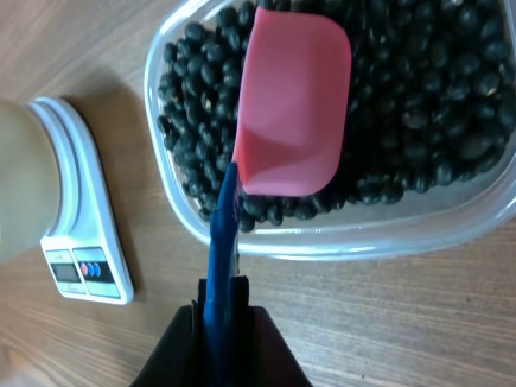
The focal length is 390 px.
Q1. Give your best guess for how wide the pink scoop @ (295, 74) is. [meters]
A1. My estimate is 0.038 meters.

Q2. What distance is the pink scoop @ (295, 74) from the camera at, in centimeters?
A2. Looks like 13.4 centimeters.

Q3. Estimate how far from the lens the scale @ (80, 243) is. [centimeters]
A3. It's roughly 39.1 centimeters from the lens.

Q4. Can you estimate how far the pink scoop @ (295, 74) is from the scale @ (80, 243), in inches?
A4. Around 12.8 inches.

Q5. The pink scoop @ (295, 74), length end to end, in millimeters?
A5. Around 65 millimeters long.

